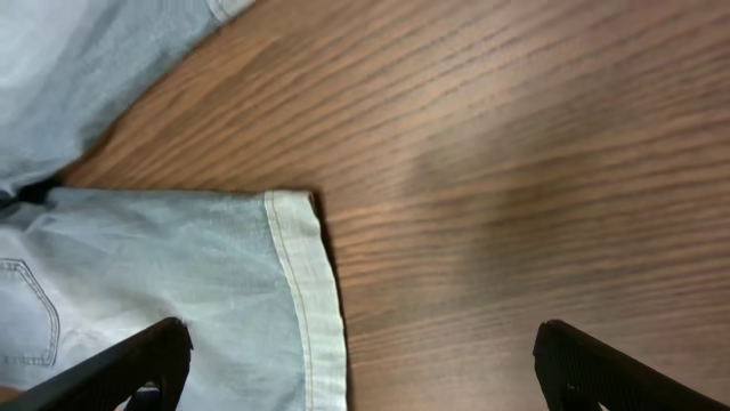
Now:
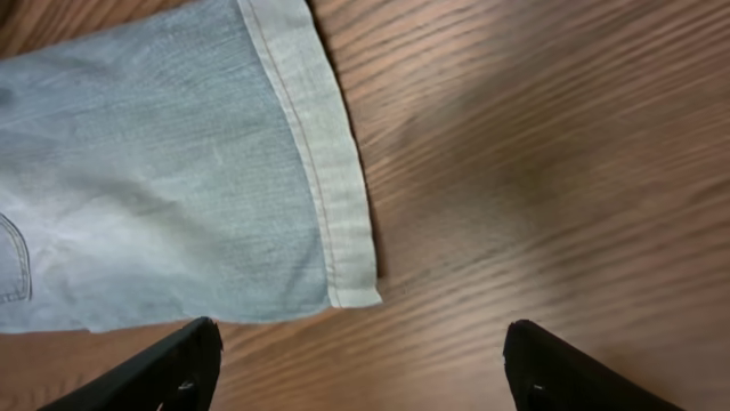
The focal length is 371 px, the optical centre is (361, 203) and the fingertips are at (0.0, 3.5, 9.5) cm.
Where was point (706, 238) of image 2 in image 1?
out of view
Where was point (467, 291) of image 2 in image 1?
out of view
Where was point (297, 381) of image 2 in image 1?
out of view
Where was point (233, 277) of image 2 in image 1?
[229, 398]
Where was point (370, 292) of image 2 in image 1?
out of view
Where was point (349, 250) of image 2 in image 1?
[326, 402]
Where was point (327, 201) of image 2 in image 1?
[314, 357]
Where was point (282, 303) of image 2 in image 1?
out of view
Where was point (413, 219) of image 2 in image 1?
[383, 384]
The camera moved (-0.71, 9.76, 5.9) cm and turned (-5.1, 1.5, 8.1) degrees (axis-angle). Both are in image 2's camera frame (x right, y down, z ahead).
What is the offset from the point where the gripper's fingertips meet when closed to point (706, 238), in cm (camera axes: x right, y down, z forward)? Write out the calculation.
Same point in image 1: out of view, so can't triangulate
Depth by eye ≈ 18.7 cm
Right of the camera ≈ 17.6 cm
Down from the camera ≈ 1.7 cm
From the fingertips = (right, down, depth) - fingertips = (17.6, 1.7, 18.7) - (0.0, 3.5, 9.5) = (17.6, -1.8, 9.2) cm
Between the fingers? no
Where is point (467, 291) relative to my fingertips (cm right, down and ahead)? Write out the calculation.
Same point in image 1: out of view, so can't triangulate
Depth by eye ≈ 23.2 cm
Right of the camera = (x - centre x) × depth / focal length = (467 - 361) × 23.2 / 371 = 6.6 cm
Down from the camera = (y - centre y) × depth / focal length = (291 - 203) × 23.2 / 371 = 5.5 cm
From the fingertips = (right, down, depth) - fingertips = (6.6, 5.5, 23.2) - (0.0, 3.5, 9.5) = (6.6, 2.0, 13.7) cm
Between the fingers? no
